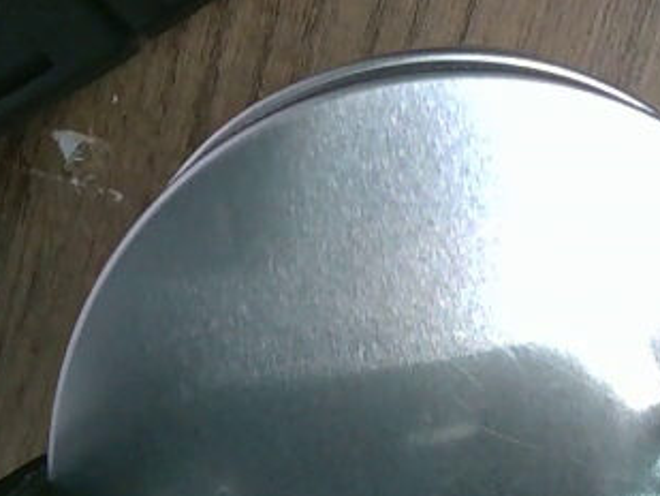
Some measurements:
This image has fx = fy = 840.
Q: Could you figure out which of point (411, 219) and point (270, 73) is farther away? Tell me briefly.
A: Point (270, 73), it's more distant.
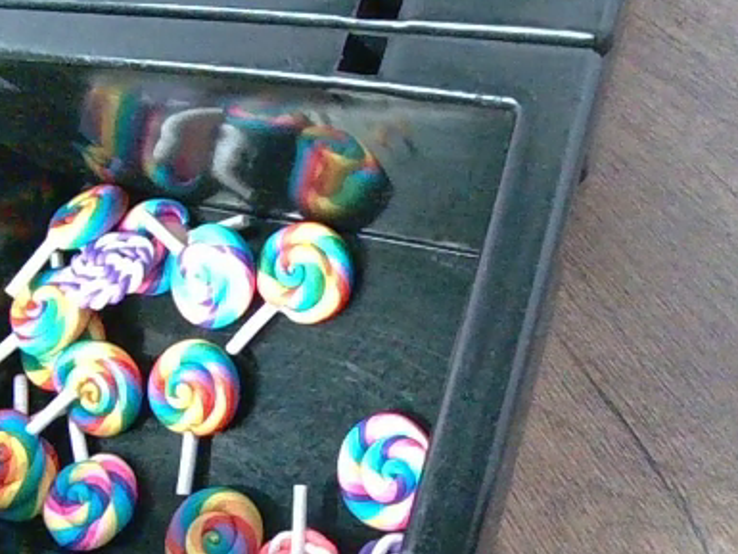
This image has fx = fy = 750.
Q: Could you figure out which of point (374, 179) and point (261, 319) is farther away? Tell me briefly.
A: Point (261, 319), it's more distant.
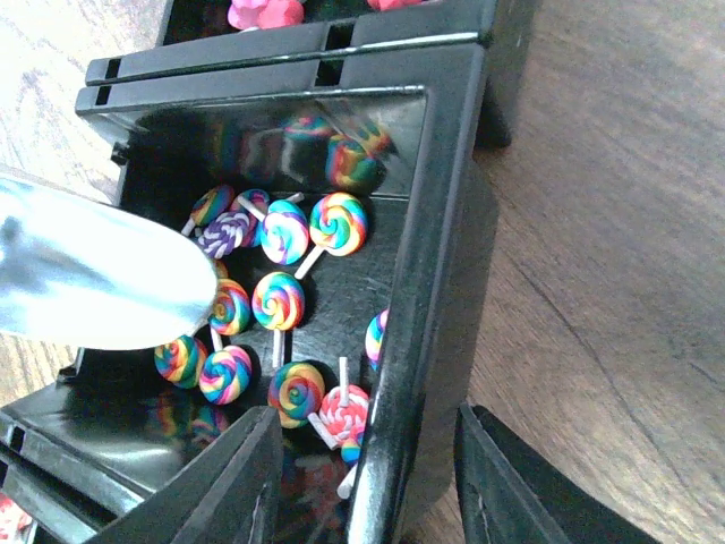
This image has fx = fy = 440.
Q: Could you figure out which of point (494, 304) and point (271, 186) is farther away? Tell me briefly.
A: Point (271, 186), it's more distant.
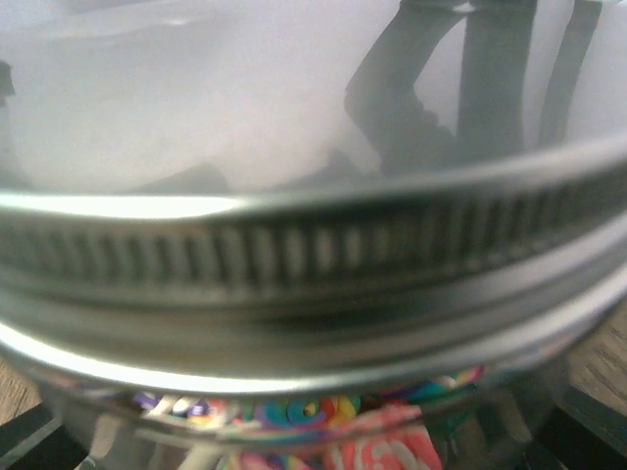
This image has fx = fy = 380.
Q: Could you figure out which of point (603, 389) and point (548, 426) is farther away? Tell me briefly.
A: Point (603, 389), it's more distant.
